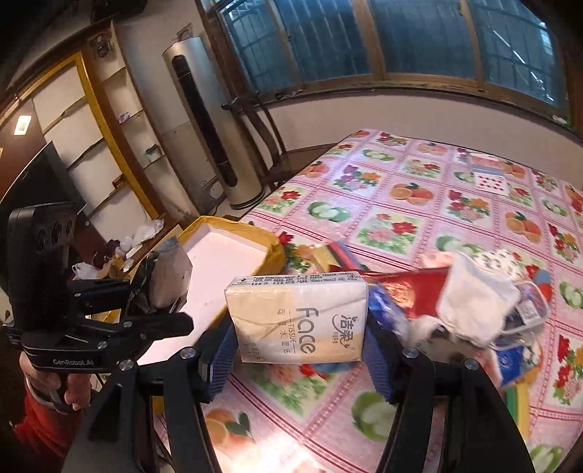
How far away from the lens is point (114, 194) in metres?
1.422

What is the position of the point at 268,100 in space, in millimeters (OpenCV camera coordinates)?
(-235, -1233, 1531)

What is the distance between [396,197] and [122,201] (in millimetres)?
2092

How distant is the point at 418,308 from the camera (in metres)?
0.202

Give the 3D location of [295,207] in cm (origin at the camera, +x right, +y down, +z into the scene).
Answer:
(-0.3, -8.5, 43.8)

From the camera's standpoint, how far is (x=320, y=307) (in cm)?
9.2

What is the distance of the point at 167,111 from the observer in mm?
1501

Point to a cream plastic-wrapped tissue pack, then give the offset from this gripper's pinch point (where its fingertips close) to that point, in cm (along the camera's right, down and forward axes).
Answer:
[297, 318], offset (-0.1, -0.7, -3.6)

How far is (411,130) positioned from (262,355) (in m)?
1.396

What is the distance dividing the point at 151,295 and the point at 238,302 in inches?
3.37

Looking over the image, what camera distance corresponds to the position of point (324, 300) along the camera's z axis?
9.1 centimetres

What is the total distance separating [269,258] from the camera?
30.4 cm

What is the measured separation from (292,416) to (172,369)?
0.185m

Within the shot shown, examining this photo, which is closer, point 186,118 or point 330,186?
point 330,186

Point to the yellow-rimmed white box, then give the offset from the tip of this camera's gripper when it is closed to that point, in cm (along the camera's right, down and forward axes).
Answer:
(222, 255), offset (-13.8, -2.8, 26.7)

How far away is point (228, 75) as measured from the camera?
1.484 meters

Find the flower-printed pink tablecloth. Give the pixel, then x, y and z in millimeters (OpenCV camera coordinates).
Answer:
[430, 204], at (244, -85, 353)

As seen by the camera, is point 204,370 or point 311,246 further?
point 311,246

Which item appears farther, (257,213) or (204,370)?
(257,213)

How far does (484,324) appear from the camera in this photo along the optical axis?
14.0cm
